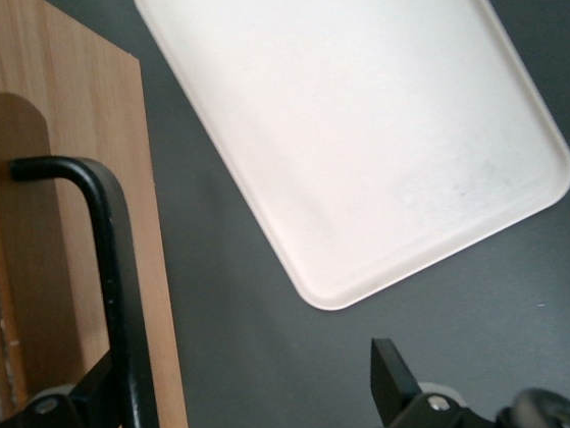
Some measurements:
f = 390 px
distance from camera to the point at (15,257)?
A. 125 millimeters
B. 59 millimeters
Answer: A.
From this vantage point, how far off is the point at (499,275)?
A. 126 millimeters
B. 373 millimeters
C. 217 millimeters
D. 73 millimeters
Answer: B.
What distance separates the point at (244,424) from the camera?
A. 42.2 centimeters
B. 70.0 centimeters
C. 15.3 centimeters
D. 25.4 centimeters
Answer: A.
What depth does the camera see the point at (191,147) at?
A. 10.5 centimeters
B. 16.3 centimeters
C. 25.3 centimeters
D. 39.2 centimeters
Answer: D.
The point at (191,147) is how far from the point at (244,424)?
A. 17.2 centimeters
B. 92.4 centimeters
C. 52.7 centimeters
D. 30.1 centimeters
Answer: D.
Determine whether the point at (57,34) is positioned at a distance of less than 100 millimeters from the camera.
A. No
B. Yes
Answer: A.
